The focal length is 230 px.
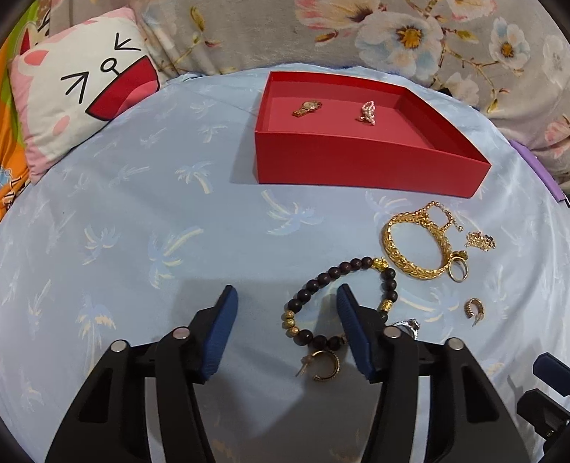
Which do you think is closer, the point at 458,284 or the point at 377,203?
the point at 458,284

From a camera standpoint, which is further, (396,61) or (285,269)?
(396,61)

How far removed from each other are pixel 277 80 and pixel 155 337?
371 mm

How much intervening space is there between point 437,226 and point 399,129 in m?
0.191

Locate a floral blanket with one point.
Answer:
(396, 35)

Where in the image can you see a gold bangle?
(414,256)

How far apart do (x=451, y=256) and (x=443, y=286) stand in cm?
2.7

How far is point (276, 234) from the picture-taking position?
15.5 centimetres

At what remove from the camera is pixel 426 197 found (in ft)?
0.619

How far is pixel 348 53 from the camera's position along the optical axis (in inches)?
15.32

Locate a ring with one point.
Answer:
[457,270]

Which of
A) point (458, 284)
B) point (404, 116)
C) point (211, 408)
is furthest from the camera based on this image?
point (404, 116)

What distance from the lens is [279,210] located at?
170 millimetres

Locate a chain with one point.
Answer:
(479, 241)

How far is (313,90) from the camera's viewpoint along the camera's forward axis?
1.053 feet

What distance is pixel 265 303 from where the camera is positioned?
0.406 feet

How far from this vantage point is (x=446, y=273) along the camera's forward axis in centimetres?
13.6

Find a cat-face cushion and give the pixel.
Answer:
(79, 97)

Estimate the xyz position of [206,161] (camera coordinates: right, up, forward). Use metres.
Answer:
(-0.078, 0.070, 0.211)

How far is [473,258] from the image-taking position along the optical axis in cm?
14.4

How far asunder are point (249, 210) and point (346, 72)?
43.3 centimetres

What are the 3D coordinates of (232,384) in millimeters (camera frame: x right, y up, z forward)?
(-27, -78, 94)

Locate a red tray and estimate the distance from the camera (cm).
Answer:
(359, 160), 16.7 cm
